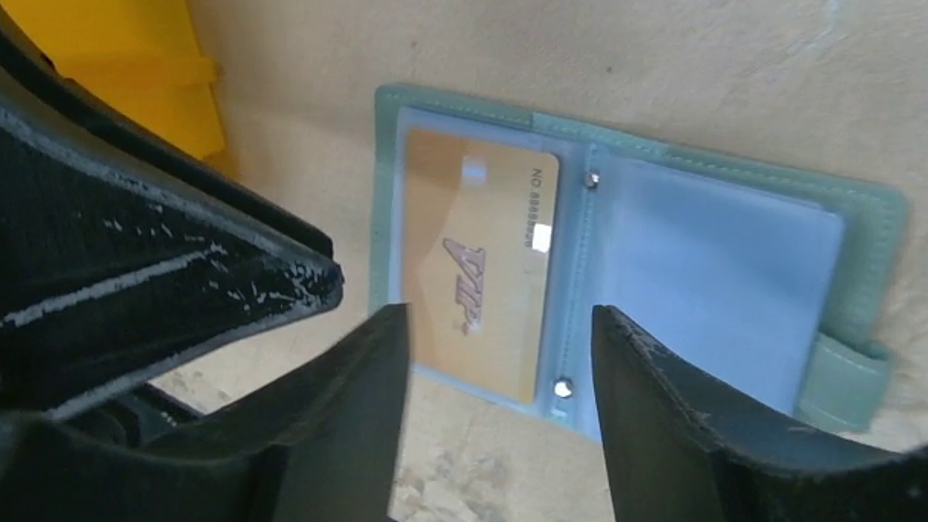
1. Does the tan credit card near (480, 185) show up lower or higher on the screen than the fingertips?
In the image, the tan credit card near (480, 185) appears higher than the fingertips.
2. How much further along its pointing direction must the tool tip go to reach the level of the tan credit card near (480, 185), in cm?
The approach depth from the fingertips to the tan credit card near (480, 185) is about 6.5cm.
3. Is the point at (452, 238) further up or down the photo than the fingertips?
In the photo, the point at (452, 238) appears further up.
